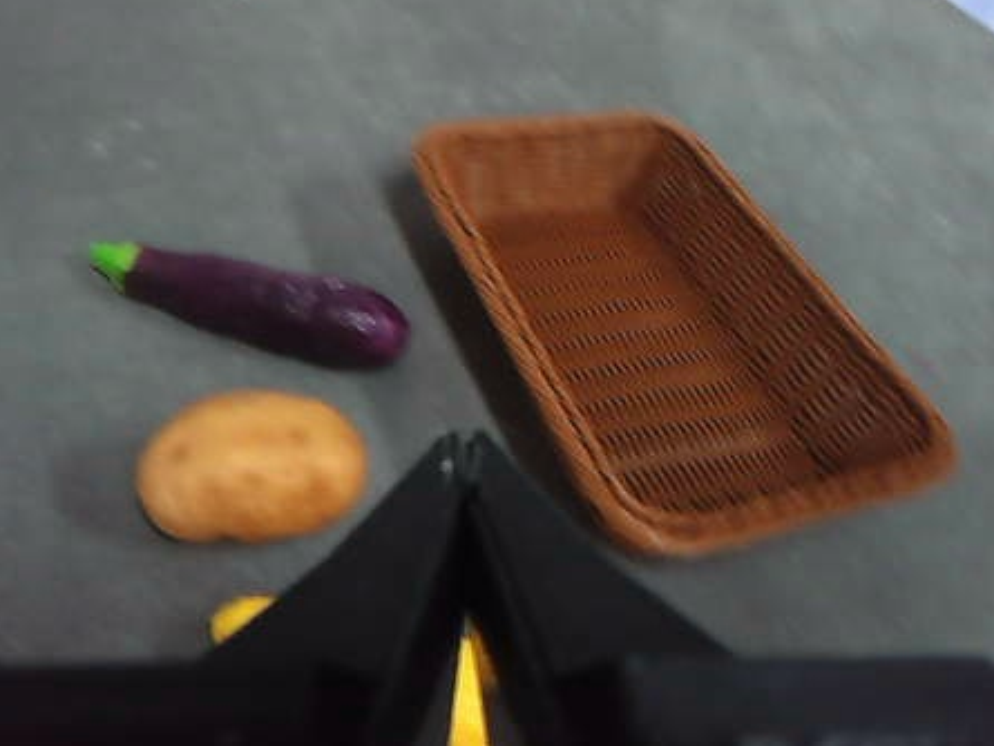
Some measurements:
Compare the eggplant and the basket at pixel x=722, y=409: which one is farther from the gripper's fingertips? The basket.
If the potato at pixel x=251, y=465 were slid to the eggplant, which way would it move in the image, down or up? Up.
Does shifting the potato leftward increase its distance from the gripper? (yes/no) Yes.
